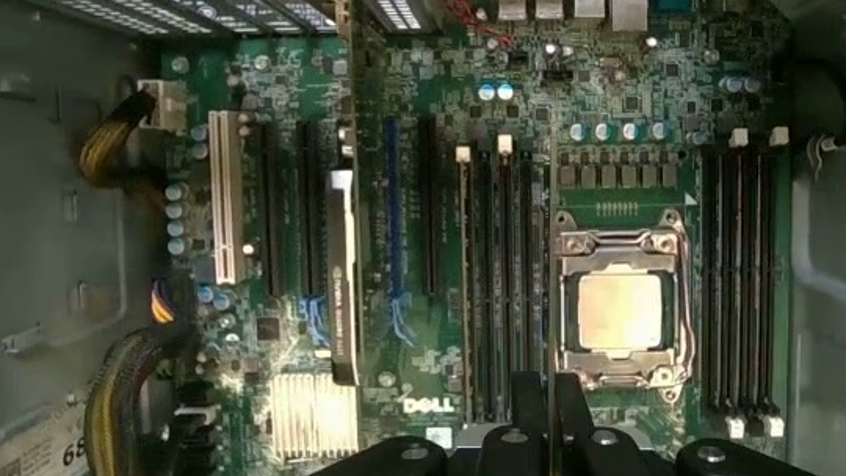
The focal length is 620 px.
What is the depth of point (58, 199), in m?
0.249
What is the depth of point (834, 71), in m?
0.271
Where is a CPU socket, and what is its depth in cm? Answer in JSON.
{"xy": [627, 329], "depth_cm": 31.5}
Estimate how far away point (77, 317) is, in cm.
25.9
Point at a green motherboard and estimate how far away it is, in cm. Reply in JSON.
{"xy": [480, 141], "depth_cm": 29.9}
